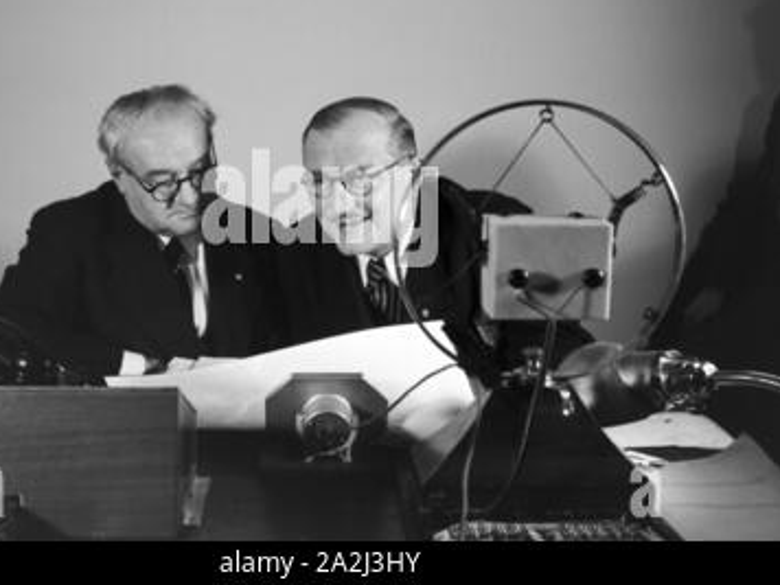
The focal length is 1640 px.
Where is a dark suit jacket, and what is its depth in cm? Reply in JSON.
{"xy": [428, 285], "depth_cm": 229.1}
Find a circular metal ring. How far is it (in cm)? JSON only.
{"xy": [647, 154], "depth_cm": 200.3}
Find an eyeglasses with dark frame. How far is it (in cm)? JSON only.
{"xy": [349, 178], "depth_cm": 232.9}
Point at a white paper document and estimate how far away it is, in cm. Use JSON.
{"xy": [331, 353], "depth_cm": 233.5}
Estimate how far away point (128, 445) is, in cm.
195.0
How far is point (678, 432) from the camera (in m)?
2.334
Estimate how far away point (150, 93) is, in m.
2.334
